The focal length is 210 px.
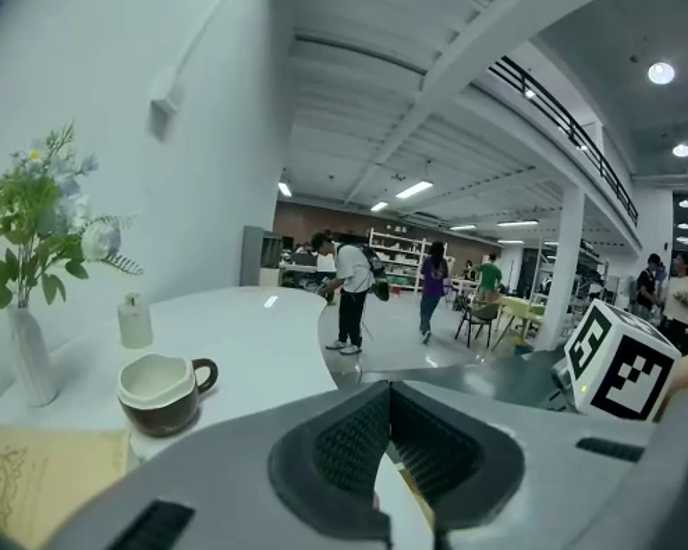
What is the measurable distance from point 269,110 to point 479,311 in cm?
339.0

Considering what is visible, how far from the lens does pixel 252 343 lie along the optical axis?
44.6 cm

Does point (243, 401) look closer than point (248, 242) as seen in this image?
Yes

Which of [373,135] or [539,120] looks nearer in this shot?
[539,120]

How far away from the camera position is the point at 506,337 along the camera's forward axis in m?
2.831

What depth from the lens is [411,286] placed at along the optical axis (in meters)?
4.844

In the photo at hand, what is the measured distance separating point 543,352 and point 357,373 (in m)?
2.577

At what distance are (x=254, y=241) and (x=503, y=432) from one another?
5.089 feet

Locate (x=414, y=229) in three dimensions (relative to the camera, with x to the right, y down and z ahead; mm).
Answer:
(1607, -1087, 4619)

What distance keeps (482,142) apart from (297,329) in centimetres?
295.3

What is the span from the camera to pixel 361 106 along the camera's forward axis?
6.615ft

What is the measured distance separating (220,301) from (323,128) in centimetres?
282.8

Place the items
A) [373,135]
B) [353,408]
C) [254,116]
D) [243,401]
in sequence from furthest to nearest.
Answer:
[373,135], [254,116], [243,401], [353,408]

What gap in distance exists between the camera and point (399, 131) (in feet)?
7.041

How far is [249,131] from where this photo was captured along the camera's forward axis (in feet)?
3.622

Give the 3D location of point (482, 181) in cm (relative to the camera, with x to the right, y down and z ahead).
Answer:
(239.0, -171.0, 303.7)

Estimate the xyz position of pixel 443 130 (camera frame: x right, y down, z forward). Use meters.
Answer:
(1.120, -1.773, 2.050)

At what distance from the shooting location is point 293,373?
0.356 meters

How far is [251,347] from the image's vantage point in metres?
0.430

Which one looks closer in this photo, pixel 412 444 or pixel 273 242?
pixel 412 444

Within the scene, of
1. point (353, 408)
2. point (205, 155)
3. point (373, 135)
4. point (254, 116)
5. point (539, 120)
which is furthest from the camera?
point (373, 135)

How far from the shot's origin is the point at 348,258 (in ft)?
7.365

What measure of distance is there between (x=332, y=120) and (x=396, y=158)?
120.7cm
